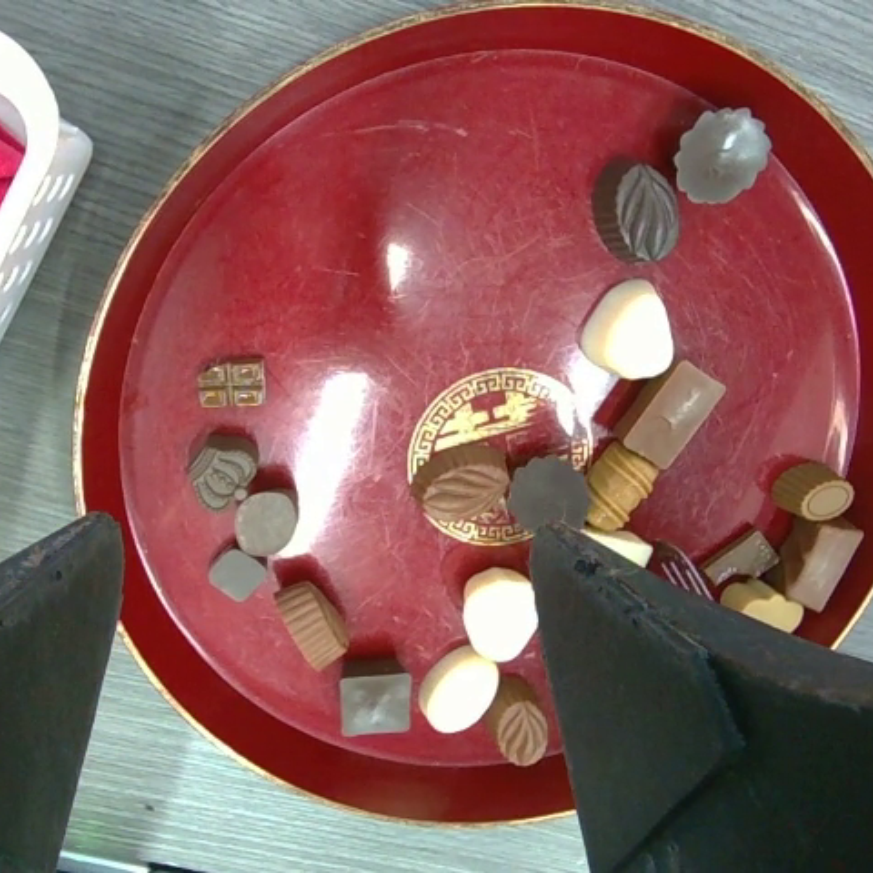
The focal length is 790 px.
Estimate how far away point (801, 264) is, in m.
0.280
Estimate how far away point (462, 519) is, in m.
0.287
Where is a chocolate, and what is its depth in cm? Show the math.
Pixel: (681, 395)
Edge pixels: (638, 453), (699, 369)
Span in the image = √((699 - 638)² + (453 - 369)²) = 104 px
True span ≈ 3.6 cm
Distance = focal length · true span / span in the image = 790 · 3.6 / 104 = 27.3 cm
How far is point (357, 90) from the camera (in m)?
0.251
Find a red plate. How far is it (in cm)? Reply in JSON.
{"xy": [366, 246], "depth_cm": 26.9}
